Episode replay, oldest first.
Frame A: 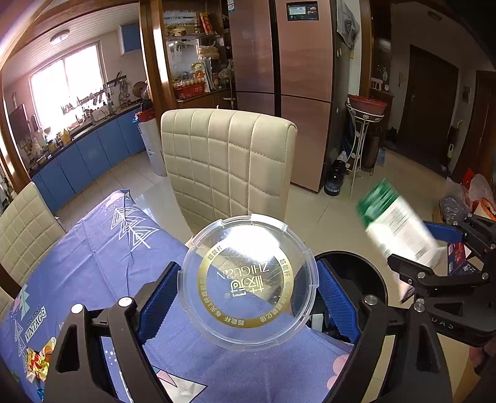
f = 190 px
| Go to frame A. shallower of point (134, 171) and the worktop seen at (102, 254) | worktop seen at (102, 254) |
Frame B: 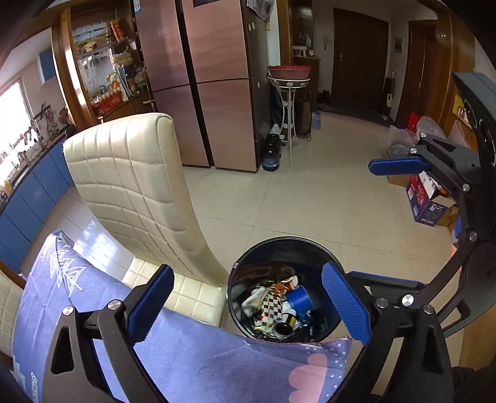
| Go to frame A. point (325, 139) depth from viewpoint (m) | 1.21 |
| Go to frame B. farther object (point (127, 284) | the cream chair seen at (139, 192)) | point (127, 284) |
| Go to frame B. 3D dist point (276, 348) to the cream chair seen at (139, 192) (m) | 0.32 |
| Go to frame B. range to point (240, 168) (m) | 1.60 |
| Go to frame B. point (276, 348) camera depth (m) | 0.20 |
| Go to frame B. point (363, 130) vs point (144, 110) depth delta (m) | 0.69 |
